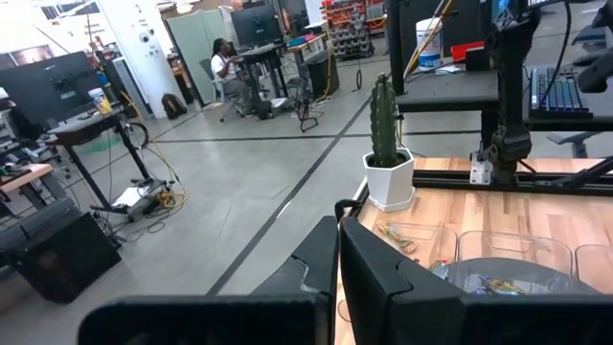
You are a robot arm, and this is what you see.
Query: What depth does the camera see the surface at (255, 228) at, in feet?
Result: 8.0 ft
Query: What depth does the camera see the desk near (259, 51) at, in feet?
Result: 14.3 ft
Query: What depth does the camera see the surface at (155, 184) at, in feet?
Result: 10.6 ft
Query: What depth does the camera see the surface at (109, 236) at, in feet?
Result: 8.7 ft
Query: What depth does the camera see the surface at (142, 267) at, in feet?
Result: 7.7 ft
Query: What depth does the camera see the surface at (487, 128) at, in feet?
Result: 3.7 ft
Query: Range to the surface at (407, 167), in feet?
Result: 2.8 ft
